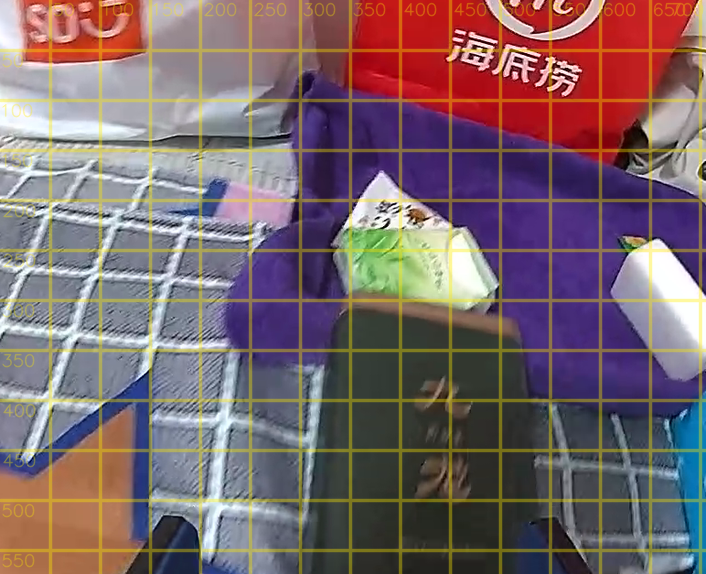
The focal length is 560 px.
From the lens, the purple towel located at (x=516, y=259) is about 35.3 centimeters away.
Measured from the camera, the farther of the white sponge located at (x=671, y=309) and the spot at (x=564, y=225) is the spot at (x=564, y=225).
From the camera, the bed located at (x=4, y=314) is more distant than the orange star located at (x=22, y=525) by 6.8 centimeters.
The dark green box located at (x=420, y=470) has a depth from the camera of 17.8 centimeters.
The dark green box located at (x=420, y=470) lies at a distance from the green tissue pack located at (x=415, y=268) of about 12.7 centimeters.
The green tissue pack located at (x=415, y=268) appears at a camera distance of 28.4 centimeters.
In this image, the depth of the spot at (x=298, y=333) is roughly 25.5 centimeters.
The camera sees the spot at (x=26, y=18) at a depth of 26.8 centimeters.
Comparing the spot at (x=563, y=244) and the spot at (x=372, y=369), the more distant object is the spot at (x=563, y=244).
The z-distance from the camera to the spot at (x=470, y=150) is 40.1 centimeters.
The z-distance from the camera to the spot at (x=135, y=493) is 20.9 centimeters.
